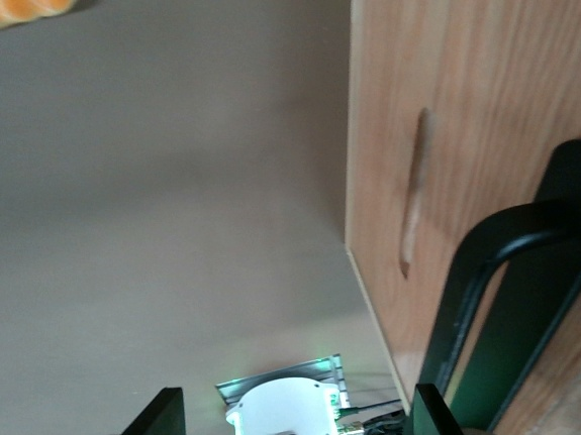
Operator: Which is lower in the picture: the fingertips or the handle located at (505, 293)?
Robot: the fingertips
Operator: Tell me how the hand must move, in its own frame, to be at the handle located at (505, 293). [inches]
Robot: 3.3 right / 1.4 up / 0.1 back
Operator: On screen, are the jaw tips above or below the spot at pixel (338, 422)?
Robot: above
